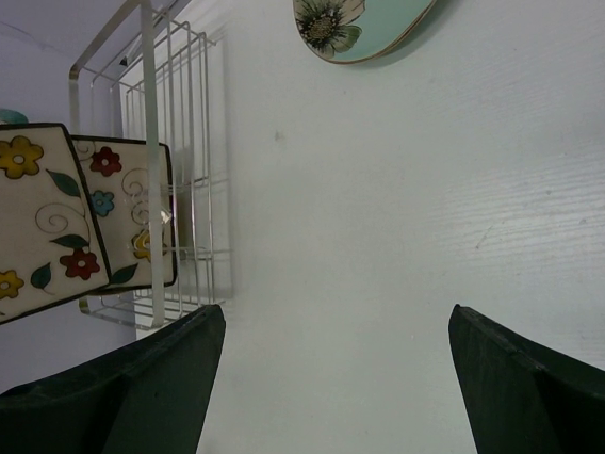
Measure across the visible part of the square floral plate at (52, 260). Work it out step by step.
Actual size ≈ 21.9 cm
Edge pixels: (53, 124), (53, 305)
Size in pixels = 305 − 124 = 181 px
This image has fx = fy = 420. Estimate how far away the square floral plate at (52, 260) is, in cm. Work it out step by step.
Distance from the camera = focal length × actual size / size in pixels = 420 × 21.9 / 181 = 50.8 cm
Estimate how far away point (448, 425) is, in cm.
33.8
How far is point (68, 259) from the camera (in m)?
0.51
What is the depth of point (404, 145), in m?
0.36
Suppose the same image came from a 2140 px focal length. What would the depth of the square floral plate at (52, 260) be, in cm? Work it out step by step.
Distance from the camera = focal length × actual size / size in pixels = 2140 × 21.9 / 181 = 258.9 cm
